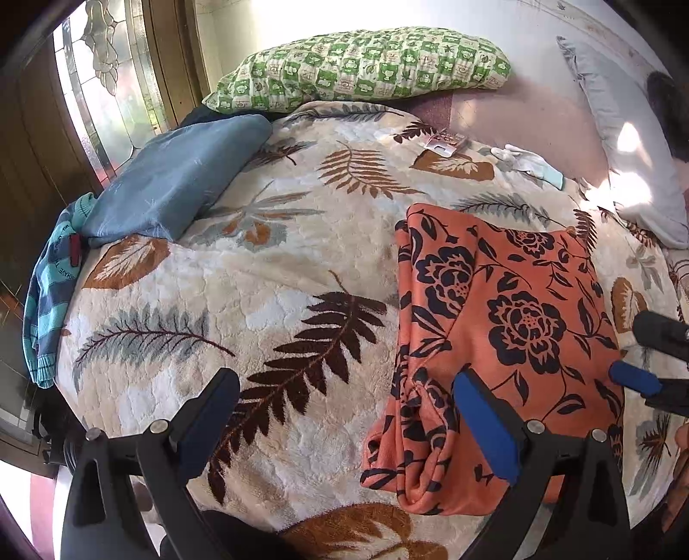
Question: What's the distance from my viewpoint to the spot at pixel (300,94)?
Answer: 0.434m.

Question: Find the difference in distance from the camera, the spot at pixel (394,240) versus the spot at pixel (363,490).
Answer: 0.134m.

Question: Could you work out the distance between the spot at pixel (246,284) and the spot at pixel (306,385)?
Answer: 0.110m.

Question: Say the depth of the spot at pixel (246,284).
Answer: 0.232m.

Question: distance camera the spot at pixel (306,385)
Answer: 0.185m.

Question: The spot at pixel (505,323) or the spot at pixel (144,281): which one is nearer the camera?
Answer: The spot at pixel (505,323).

